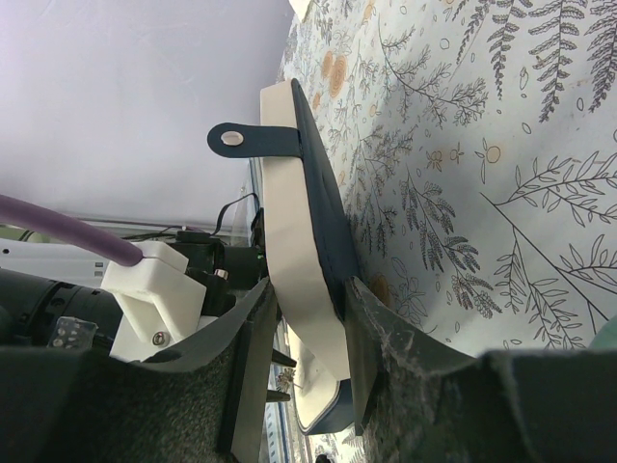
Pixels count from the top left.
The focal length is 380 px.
The spot at pixel (447, 110) is at a depth of twenty-one centimetres.
The spot at pixel (142, 232) is at a depth of eighty-three centimetres.
The spot at pixel (478, 129) is at a depth of nineteen centimetres.
The spot at pixel (96, 165) is at a depth of seventy-one centimetres.
The spot at pixel (389, 449) is at a depth of seven centimetres.
The spot at pixel (442, 243) is at a depth of twenty centimetres.
Along the camera's viewing axis, the spot at pixel (317, 276) is fourteen centimetres out.
